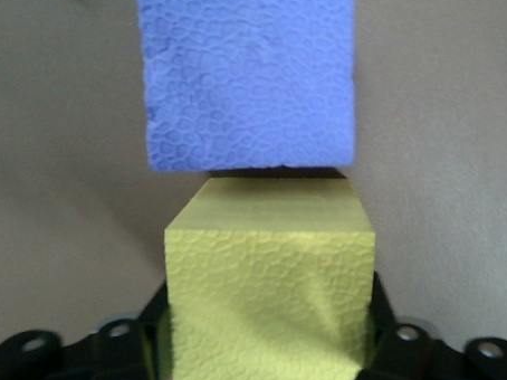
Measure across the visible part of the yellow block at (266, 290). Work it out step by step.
Actual span ≈ 5.9 cm
Opposite edges: (169, 290), (370, 290)
Apparent span = 370 − 169 = 201 px
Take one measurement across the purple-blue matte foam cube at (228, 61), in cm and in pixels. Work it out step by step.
Actual span ≈ 5.6 cm
Opposite edges: (145, 64), (352, 59)
Apparent span = √((352 − 145)² + (64 − 59)²) = 207 px
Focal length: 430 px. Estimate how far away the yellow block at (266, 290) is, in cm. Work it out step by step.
Distance = focal length × actual span ÷ apparent span = 430 × 5.9 ÷ 201 = 12.6 cm
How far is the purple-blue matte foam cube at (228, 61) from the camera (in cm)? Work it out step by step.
Distance = focal length × actual span ÷ apparent span = 430 × 5.6 ÷ 207 = 11.6 cm
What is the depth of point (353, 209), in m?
0.147
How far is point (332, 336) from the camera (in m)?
0.129
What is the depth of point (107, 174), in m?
0.182
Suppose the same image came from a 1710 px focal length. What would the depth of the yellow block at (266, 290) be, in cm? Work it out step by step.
Distance = focal length × actual span ÷ apparent span = 1710 × 5.9 ÷ 201 = 50.2 cm
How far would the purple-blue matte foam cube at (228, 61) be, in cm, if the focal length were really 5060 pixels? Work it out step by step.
Distance = focal length × actual span ÷ apparent span = 5060 × 5.6 ÷ 207 = 136.9 cm
